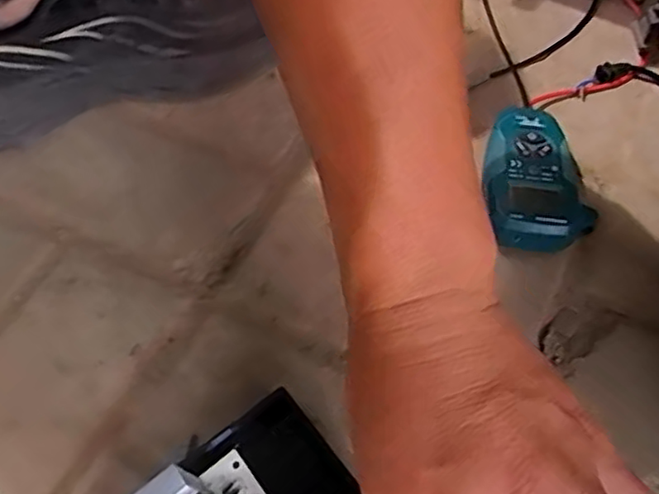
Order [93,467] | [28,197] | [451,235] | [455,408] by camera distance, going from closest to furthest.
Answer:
1. [455,408]
2. [451,235]
3. [93,467]
4. [28,197]

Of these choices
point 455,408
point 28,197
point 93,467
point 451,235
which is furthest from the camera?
point 28,197

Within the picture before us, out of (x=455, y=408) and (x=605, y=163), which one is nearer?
(x=455, y=408)

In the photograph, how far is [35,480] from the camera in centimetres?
35.6

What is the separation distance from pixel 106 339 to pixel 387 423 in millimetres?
243

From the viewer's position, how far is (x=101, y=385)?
0.381 metres

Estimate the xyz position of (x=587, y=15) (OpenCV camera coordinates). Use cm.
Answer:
(21.9, -19.7, 54.0)

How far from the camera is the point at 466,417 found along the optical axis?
194 millimetres

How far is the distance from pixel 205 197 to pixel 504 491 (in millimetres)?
319

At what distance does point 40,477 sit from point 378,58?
0.969 ft

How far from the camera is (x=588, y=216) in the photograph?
399 mm

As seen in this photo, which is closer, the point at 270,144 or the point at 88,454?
the point at 88,454

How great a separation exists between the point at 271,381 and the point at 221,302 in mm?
61

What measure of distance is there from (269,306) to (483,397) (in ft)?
0.725

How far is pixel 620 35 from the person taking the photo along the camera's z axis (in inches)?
20.29

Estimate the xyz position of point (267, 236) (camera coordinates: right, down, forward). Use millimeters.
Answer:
(-41, -7, 430)

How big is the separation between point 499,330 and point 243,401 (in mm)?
199

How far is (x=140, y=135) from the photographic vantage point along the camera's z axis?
0.468 metres

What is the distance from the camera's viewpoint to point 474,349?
21.1 centimetres

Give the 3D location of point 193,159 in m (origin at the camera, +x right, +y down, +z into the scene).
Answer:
(-0.096, -0.063, 0.465)

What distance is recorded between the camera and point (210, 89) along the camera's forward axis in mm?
477

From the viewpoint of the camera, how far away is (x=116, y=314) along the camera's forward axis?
40.0cm

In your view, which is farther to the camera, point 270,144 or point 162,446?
point 270,144
